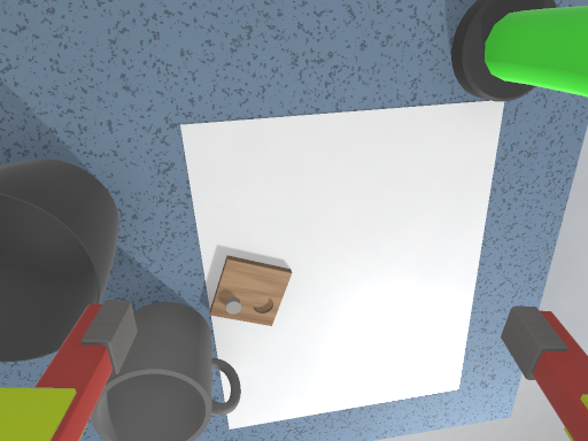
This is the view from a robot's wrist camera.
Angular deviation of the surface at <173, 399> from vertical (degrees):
2
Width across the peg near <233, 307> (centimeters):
1.5
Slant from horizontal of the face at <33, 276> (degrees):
81
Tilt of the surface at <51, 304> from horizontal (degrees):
84
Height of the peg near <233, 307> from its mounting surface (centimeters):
0.7
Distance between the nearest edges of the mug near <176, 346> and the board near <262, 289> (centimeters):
0.9
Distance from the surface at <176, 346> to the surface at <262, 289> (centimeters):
9.8
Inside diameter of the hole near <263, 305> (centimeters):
2.1
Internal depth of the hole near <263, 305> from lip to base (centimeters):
0.4
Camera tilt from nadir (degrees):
25
